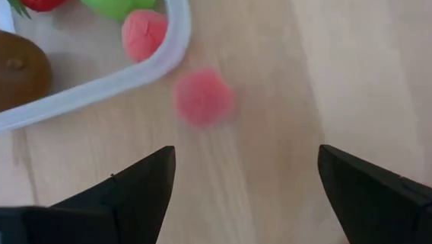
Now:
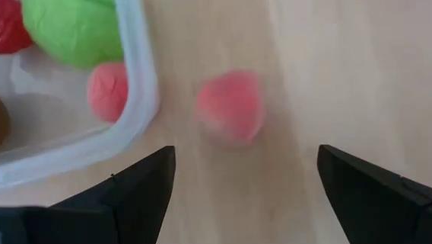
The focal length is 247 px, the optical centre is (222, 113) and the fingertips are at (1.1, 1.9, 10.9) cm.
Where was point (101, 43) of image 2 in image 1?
out of view
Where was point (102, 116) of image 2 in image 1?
[137, 57]
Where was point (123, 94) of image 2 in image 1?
[156, 36]
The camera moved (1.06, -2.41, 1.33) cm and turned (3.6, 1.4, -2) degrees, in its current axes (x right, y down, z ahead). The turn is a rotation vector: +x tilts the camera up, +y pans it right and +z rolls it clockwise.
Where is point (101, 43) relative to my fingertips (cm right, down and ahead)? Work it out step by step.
In image 1: out of view, so can't triangulate
Depth by eye ≈ 11.1 cm
Right of the camera = (x - centre x) * depth / focal length = (101 - 222) * 11.1 / 247 = -5.4 cm
Down from the camera = (y - centre y) * depth / focal length = (43 - 113) * 11.1 / 247 = -3.1 cm
From the fingertips = (right, down, depth) - fingertips = (-5.4, -3.1, 11.1) - (1.1, 1.9, 10.9) = (-6.5, -5.0, 0.2) cm
Between the fingers? no
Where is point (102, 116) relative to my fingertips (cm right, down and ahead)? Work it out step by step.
In image 1: (137, 57)
Lens distortion: small
With the camera's turn undone = (137, 57) rotated by (-3.6, -1.4, 2) degrees = (133, 70)
Parallax in y = 70 - 116 = -46 px
Pixels from centre = 70 - 113 = -43 px
Depth = (focal length * move down - pixels from centre * move ahead) / parallax = (247 * (-2.41) - (-43) * 1.33) / (-46) = (-595.27 - (-57.19)) / (-46) = -538.08 / (-46) = 11.7 cm
Right of the camera = (x - centre x) * depth / focal length = (102 - 222) * 11.7 / 247 = -5.7 cm
Down from the camera = (y - centre y) * depth / focal length = (116 - 113) * 11.7 / 247 = 0.1 cm
From the fingertips = (right, down, depth) - fingertips = (-5.7, 0.1, 11.7) - (1.1, 1.9, 10.9) = (-6.8, -1.8, 0.8) cm
Between the fingers? no
